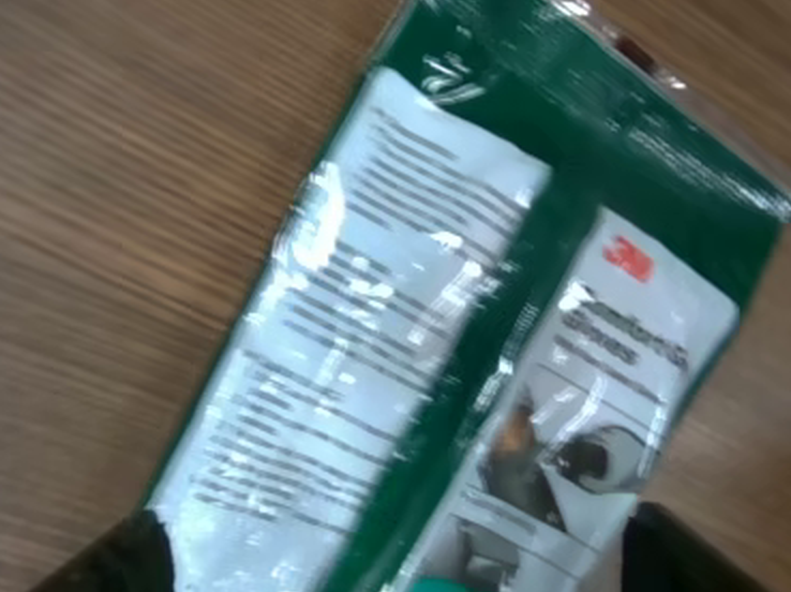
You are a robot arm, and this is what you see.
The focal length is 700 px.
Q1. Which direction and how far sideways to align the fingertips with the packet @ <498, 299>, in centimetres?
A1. 2.7 cm to the right.

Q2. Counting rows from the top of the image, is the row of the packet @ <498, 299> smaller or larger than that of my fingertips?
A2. Smaller.

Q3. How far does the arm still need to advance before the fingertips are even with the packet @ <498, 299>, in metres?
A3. 0.096 m.

